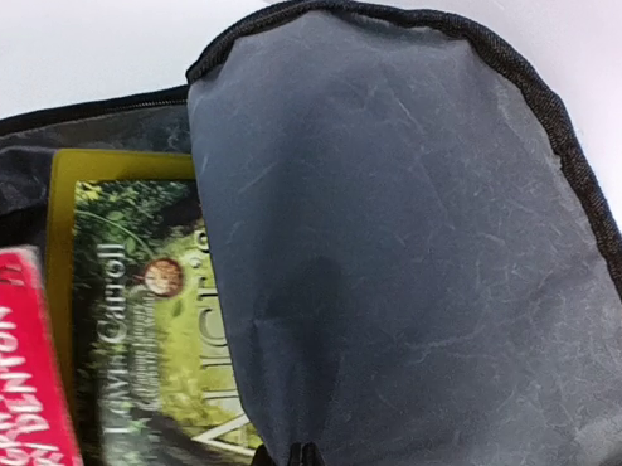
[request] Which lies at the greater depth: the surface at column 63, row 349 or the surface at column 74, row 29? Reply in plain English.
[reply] Farther: the surface at column 74, row 29
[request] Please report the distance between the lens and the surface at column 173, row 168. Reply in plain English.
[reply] That's 19.7 centimetres.
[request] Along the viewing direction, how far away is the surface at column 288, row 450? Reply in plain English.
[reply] About 8.8 centimetres from the camera.
